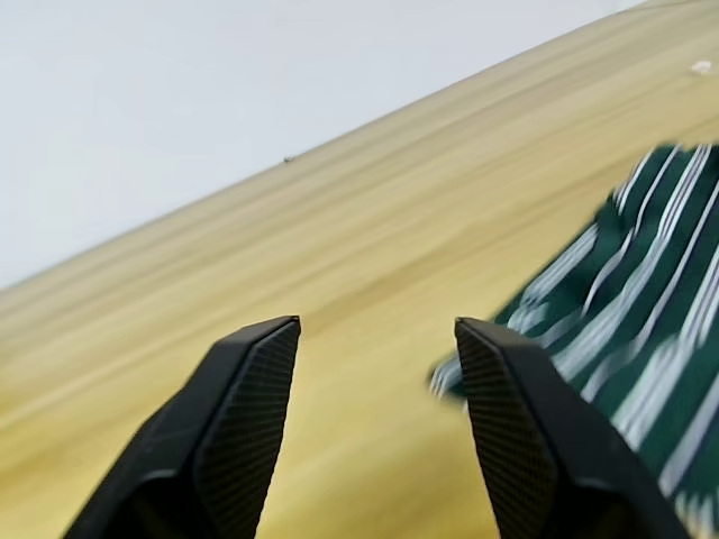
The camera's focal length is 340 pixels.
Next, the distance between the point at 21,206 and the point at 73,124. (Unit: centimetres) about 16.7 centimetres
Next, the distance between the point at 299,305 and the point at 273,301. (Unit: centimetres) about 3.4 centimetres
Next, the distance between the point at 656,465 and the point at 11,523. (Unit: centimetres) about 37.4 centimetres
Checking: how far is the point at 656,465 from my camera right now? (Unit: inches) about 5.5 inches
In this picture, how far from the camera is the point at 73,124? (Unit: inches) about 20.5 inches
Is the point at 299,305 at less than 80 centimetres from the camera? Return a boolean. true
